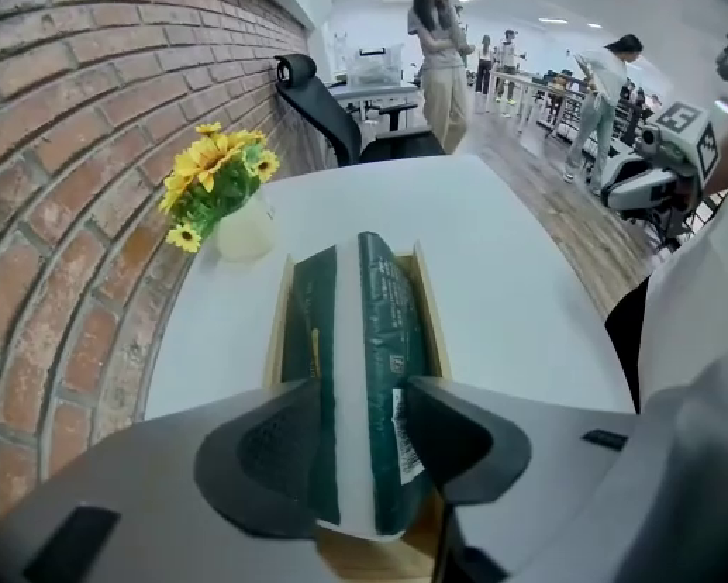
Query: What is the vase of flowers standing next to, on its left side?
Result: A brick wall.
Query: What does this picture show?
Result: It shows a gripper at a dark green and white pack in a wooden holder on a white table, with yellow flowers nearby and people in the room behind.
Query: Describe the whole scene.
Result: A gripper reaches over a white table towards a dark green and white soft pack sitting in a wooden holder, with a vase of yellow flowers by a brick wall on the left. Behind the table are a black office chair and a bright room with a wood-look floor. Several people are standing further back, near long tables.
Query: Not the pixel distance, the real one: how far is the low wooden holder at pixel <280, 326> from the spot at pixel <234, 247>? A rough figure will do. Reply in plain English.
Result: The vector from the low wooden holder at pixel <280, 326> to the spot at pixel <234, 247> has a length of 0.21m.
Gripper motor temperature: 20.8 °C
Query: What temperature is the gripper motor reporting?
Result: The gripper motor is reporting 20.8 °C.
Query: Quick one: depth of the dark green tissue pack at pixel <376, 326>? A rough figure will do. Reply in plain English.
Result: Relative to the camera, the dark green tissue pack at pixel <376, 326> sits at a depth of 0.11m.
